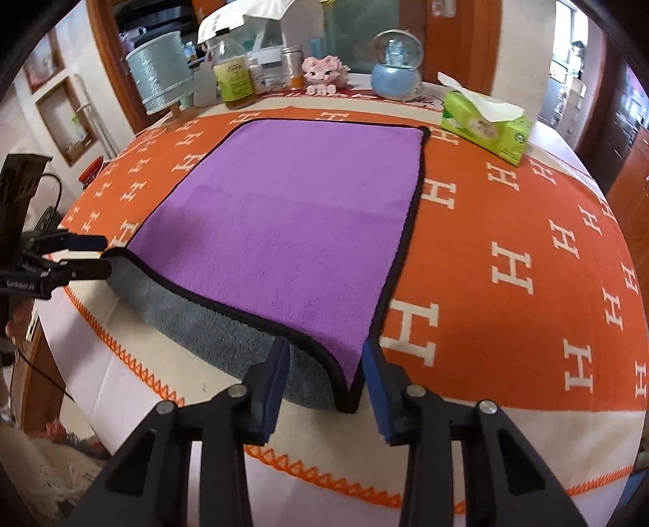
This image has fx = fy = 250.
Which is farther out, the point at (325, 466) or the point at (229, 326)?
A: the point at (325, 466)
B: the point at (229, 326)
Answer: B
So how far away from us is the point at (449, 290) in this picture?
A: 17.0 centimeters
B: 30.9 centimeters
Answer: A
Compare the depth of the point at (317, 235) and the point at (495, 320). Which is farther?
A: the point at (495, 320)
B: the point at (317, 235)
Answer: B
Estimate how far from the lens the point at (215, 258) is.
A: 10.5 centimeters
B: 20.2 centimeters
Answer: B
